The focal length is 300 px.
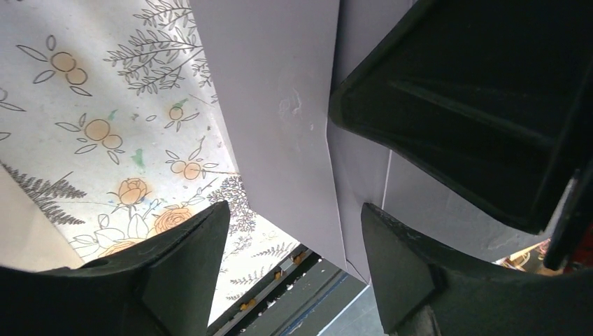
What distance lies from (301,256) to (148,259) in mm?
263

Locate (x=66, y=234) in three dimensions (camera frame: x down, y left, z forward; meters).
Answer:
(0.038, 0.141, 0.180)

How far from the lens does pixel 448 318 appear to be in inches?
2.49

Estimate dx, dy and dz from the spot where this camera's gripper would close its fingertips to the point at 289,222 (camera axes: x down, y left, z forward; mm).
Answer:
(16, 4, 52)

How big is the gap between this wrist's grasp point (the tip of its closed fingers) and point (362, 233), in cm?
3.6

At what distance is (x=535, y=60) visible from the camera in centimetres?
6.2

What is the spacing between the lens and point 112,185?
183mm

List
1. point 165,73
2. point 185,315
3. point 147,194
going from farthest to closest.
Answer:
point 147,194 → point 165,73 → point 185,315

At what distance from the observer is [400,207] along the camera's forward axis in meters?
0.128

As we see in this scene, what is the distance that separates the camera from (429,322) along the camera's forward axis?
0.072 meters

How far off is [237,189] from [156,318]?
163 mm

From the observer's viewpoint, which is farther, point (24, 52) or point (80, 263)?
point (80, 263)

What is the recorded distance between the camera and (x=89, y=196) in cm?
17.8

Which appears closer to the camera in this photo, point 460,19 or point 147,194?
point 460,19

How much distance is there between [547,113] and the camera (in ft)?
0.203

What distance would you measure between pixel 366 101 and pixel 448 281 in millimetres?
62

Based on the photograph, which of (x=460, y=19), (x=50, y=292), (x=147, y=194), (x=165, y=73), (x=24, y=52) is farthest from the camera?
(x=147, y=194)

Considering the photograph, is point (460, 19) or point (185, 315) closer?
point (460, 19)

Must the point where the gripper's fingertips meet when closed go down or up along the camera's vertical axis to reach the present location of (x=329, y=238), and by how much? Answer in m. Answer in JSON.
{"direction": "down", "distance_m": 0.021}

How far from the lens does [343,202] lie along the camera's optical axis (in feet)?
0.507

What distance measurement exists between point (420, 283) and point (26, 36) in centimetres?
18.9

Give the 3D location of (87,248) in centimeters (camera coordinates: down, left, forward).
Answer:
(5.0, 13.5, 19.1)

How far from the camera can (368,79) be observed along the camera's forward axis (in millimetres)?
97

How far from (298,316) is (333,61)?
1.072 feet

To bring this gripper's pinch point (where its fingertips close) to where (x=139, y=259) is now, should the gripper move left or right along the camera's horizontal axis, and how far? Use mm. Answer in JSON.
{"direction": "left", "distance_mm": 39}

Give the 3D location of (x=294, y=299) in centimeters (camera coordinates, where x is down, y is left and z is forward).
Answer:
(14.5, 0.4, 33.9)

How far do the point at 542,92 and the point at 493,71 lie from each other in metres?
0.011
